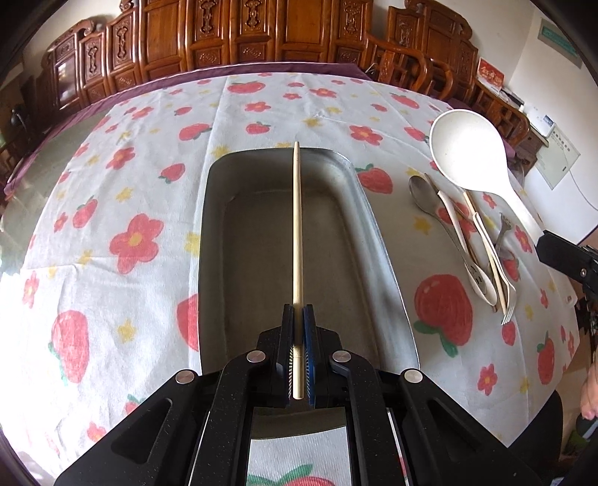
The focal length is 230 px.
What's the distance between the surface at (414, 149) and the surface at (289, 448)? Report lengths in m. Reply in plain English.
I get 0.415 meters.

At what distance from the camera does the surface at (289, 448) appear? Report lengths in m. Reply in plain English.
Roughly 0.123 meters.

Along the viewing direction, how far away is the surface at (185, 349)? Report lengths in m. Reply in plain English.
Looks like 0.152 meters.

The surface at (476, 224) and the surface at (420, 387): distance? Report lengths in m. Reply in plain English.
I get 0.270 meters.

The surface at (209, 381) and the surface at (414, 149): which of them is farther from the lens? Reply in plain English.
I'd go with the surface at (414, 149).

